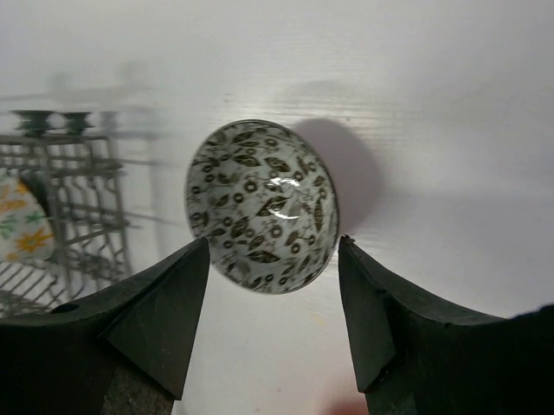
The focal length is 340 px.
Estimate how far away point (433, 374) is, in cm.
5.5
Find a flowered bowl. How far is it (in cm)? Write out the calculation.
Position in the image: (26, 229)
Edge pixels: (27, 187), (27, 258)
Apparent size = 258 - 187 = 71 px
Physical size ≈ 8.9 cm
Depth = focal length · physical size / apparent size = 340 · 8.9 / 71 = 42.6 cm
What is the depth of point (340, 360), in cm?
28.4
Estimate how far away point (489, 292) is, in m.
0.219
